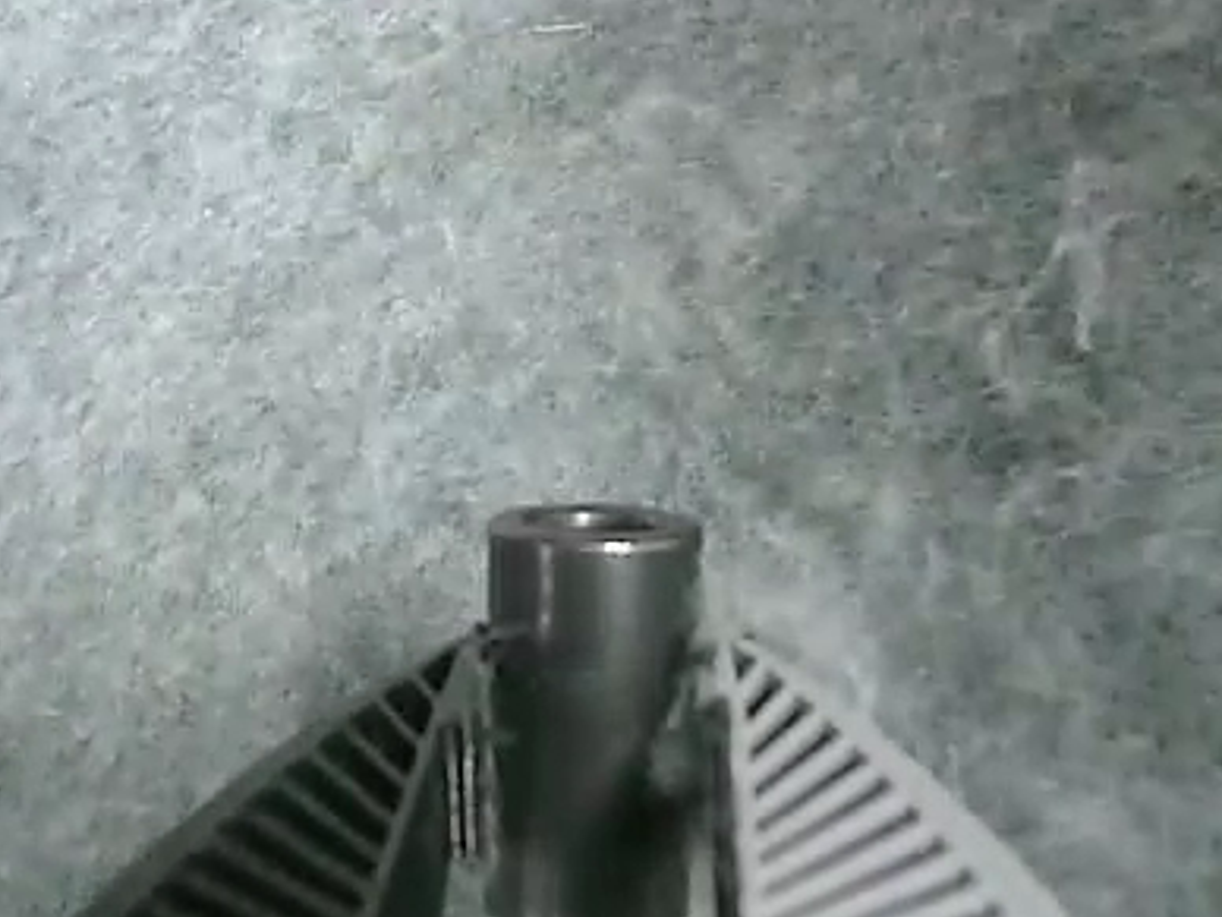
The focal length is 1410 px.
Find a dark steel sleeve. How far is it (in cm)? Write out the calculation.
Position in the image: (593, 581)
Edge pixels: (492, 724), (666, 724)
Span in the image = 666 - 492 = 174 px
Actual span ≈ 1.6 cm
Distance from the camera = focal length × actual span / span in the image = 1410 × 1.6 / 174 = 13.0 cm
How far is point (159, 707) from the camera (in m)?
0.20
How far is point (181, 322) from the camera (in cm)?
23.1
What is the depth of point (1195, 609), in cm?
16.4
